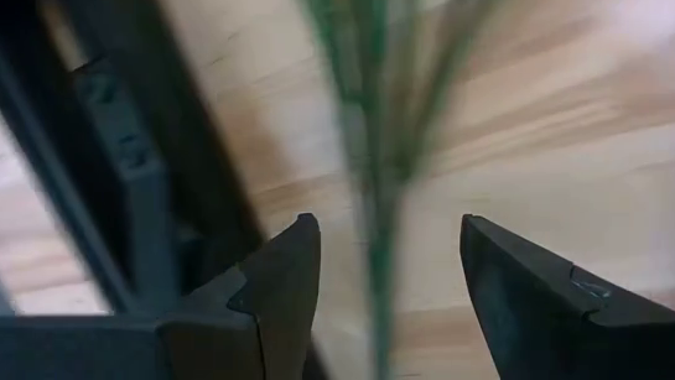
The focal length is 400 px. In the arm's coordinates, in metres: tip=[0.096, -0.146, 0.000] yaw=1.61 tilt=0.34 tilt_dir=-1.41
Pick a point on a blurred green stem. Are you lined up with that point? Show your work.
Blurred green stem: pixel (377, 157)
Going straight down, the gripper lands at: (403, 208)
Gap right in the picture: about -0.007 m
Gap up in the picture: about 0.015 m
Picture right, in the arm's axes = (cos(yaw), sin(yaw)) = (cos(1.61), sin(1.61)) = (-0.039, 0.999)
Picture up, in the arm's axes = (-sin(yaw), cos(yaw)) = (-0.999, -0.039)
Move = gap right * picture right + gap up * picture up = -0.007 * (-0.039, 0.999) + 0.015 * (-0.999, -0.039) = (-0.015, -0.008) m
New position = tip + move = (0.096, -0.146) + (-0.015, -0.008) = (0.081, -0.154) m
Length of the move = sqrt((-0.015)^2 + (-0.008)^2) = 0.017 m
Lined up (within 0.02 m)? 0.017 < 0.02, so yes
